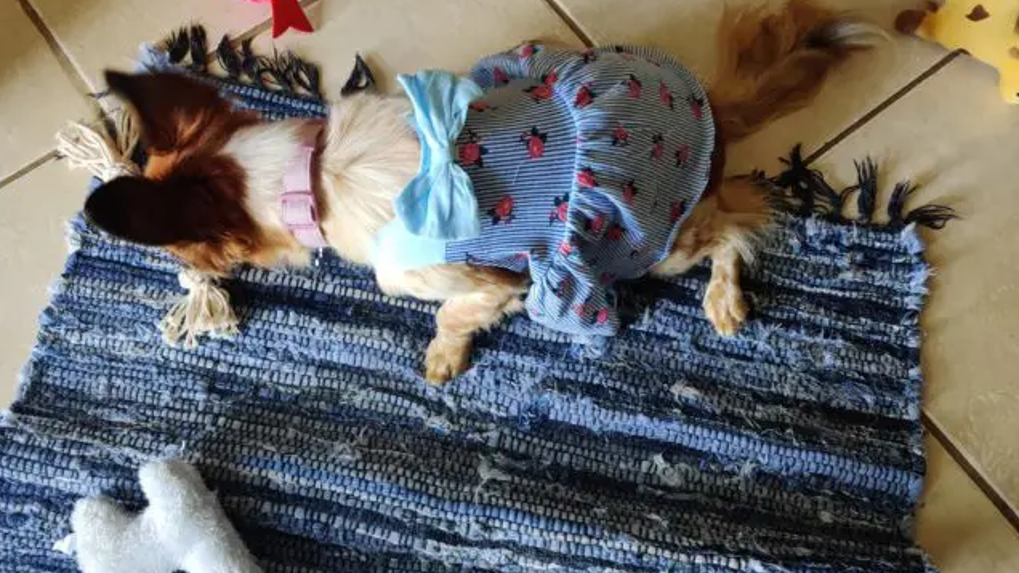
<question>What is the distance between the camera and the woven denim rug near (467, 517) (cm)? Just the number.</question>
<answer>107.7</answer>
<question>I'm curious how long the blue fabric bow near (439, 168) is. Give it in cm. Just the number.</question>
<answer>10.4</answer>
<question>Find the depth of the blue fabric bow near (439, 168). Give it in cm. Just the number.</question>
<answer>93.0</answer>
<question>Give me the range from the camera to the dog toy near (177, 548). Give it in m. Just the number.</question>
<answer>1.049</answer>
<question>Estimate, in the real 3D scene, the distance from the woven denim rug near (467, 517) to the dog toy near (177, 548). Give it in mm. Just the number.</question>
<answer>204</answer>
